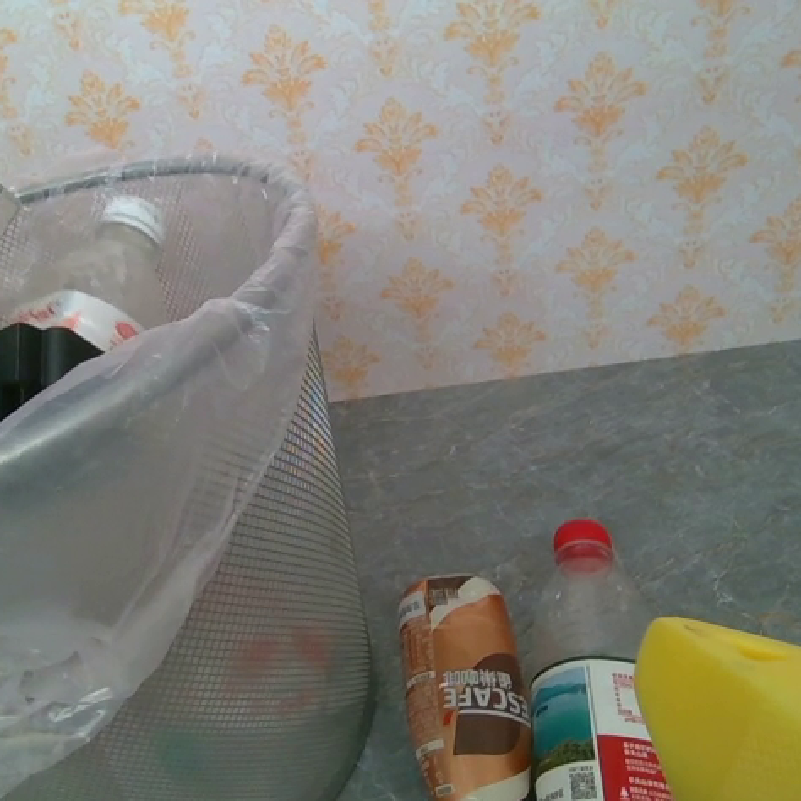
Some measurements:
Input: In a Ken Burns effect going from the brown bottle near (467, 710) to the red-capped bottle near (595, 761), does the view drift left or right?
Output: right
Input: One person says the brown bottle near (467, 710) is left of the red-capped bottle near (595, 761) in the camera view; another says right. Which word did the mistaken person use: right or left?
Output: right
